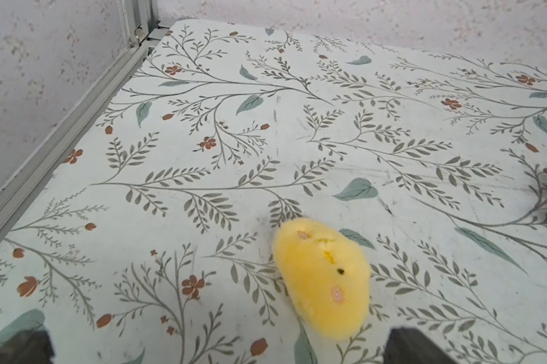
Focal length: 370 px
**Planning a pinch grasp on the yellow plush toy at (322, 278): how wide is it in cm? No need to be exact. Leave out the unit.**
5

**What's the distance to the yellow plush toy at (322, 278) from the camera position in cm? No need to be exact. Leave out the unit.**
19

